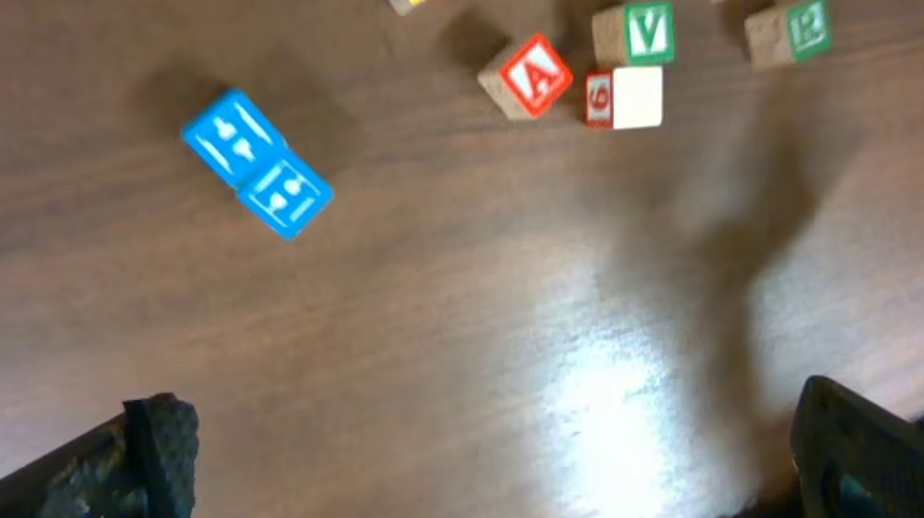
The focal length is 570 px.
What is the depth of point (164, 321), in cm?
27.1
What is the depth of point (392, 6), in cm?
28.4
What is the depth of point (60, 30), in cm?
23.9
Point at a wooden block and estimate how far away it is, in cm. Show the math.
Position in the image: (787, 29)
Endpoints: (784, 7), (795, 63)
Size in the image = sqrt((795 - 784)^2 + (63 - 7)^2) = 57 px
Physical size ≈ 3.3 cm
Depth = focal length * physical size / size in the image = 570 * 3.3 / 57 = 33.0 cm
